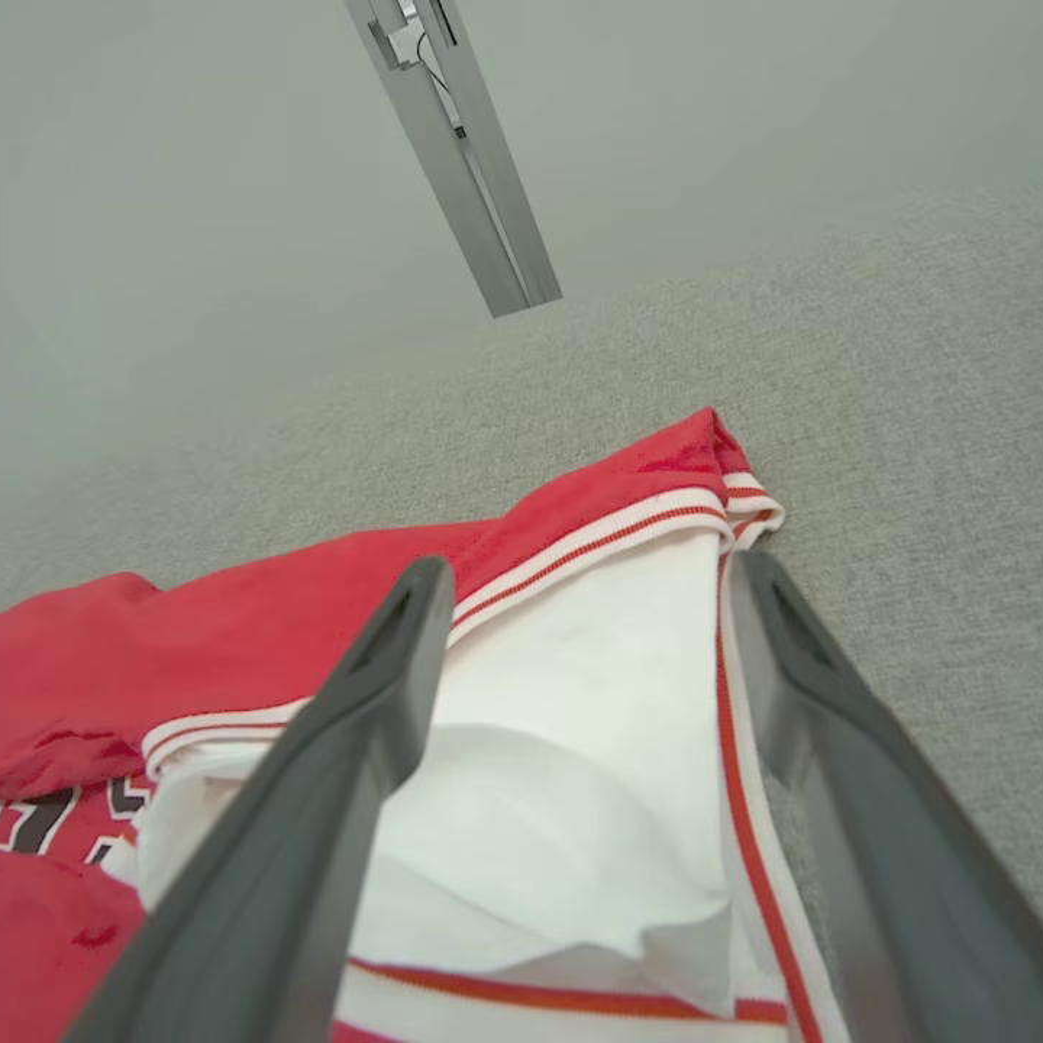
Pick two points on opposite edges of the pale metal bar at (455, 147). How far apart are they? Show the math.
Physical size ≈ 7.7 cm
Edge pixels: (420, 164), (501, 127)
Size in the image = √((501 - 420)² + (164 - 127)²) = 89 px
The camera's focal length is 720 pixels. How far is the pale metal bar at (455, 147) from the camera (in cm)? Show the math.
Distance from the camera = focal length · physical size / size in the image = 720 · 7.7 / 89 = 62.3 cm
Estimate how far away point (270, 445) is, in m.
0.36
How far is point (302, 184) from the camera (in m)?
0.64
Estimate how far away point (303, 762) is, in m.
0.07
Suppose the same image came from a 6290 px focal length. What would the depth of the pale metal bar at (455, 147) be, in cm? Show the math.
Distance from the camera = focal length · physical size / size in the image = 6290 · 7.7 / 89 = 544.2 cm
